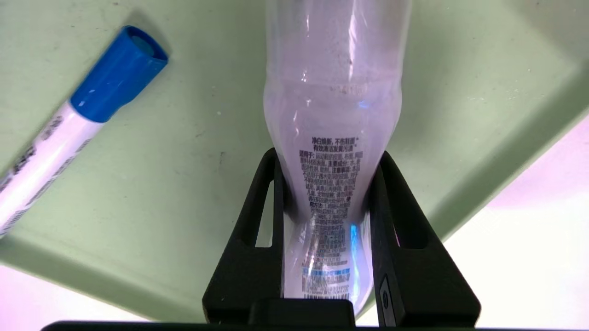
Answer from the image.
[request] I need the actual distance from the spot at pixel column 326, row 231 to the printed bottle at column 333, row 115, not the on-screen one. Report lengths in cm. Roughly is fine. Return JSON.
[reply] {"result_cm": 5}
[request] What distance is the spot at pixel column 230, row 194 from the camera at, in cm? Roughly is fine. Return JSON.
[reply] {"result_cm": 14}
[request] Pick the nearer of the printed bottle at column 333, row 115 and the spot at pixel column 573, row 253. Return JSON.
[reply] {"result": "printed bottle at column 333, row 115"}
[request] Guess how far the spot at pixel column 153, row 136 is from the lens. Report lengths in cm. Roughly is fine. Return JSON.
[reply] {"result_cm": 13}
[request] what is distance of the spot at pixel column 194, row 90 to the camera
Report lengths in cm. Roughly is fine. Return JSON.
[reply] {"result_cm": 12}
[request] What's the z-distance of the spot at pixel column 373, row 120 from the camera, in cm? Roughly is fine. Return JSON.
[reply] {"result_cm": 11}
